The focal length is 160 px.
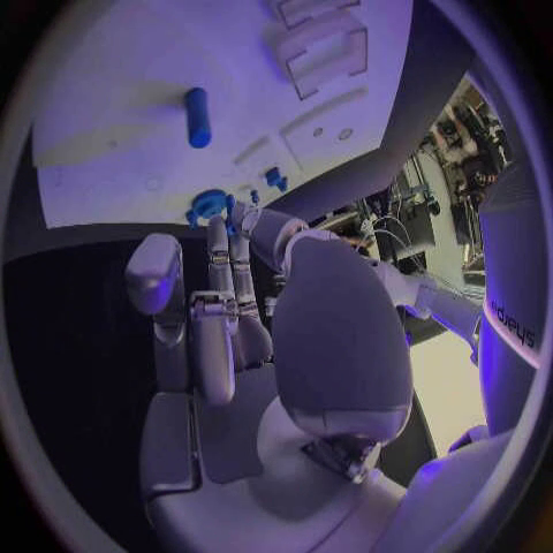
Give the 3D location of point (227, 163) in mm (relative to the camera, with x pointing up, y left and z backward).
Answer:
(114, 57, -171)

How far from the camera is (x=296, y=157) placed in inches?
8.02

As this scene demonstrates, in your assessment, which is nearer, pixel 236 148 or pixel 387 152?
pixel 236 148

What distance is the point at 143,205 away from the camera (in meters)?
0.159

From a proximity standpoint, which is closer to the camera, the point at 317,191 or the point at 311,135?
the point at 311,135

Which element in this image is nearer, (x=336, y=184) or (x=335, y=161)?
(x=335, y=161)

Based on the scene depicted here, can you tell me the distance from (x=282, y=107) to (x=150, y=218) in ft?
0.733

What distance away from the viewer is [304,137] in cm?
16.4

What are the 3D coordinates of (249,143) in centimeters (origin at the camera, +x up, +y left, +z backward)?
(12.4, 2.7, -15.4)

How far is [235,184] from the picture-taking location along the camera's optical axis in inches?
8.87

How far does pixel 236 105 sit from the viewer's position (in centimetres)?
10.3

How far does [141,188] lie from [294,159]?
0.692 ft

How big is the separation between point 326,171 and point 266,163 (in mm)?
148

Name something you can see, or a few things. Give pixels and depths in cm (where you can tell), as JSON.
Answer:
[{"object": "blue cylinder", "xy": [199, 115], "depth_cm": 7.2}, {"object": "board", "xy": [138, 150]}]

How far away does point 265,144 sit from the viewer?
0.163 metres

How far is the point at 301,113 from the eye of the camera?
0.132m

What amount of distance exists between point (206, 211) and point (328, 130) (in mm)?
203

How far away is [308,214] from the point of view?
0.553 metres
